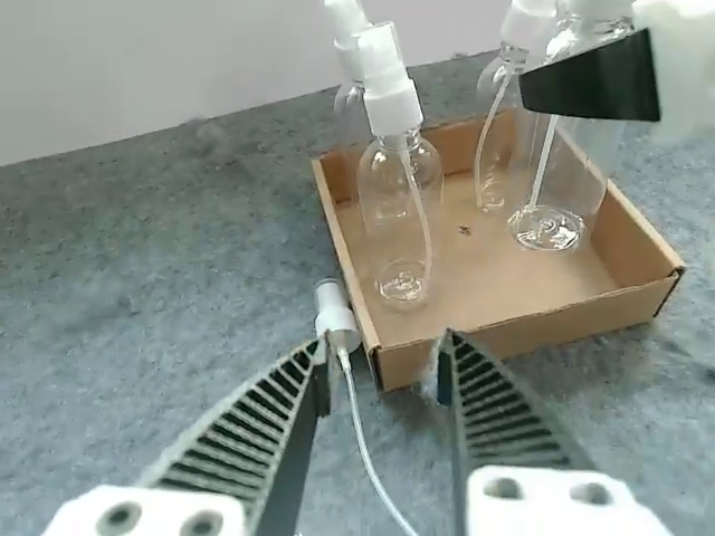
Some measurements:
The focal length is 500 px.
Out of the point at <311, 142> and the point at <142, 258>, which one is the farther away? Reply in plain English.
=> The point at <311, 142> is further.
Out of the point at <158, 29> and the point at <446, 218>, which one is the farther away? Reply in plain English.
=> The point at <158, 29> is further.
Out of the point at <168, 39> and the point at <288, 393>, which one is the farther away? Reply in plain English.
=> The point at <168, 39> is further.
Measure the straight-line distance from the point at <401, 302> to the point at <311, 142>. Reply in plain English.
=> approx 17.5 centimeters
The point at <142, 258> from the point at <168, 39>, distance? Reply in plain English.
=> Roughly 17.9 centimeters in a straight line.
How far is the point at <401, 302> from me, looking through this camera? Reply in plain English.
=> Roughly 28.3 centimeters from the viewpoint.
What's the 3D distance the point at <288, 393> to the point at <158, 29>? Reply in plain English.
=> roughly 36.7 centimeters
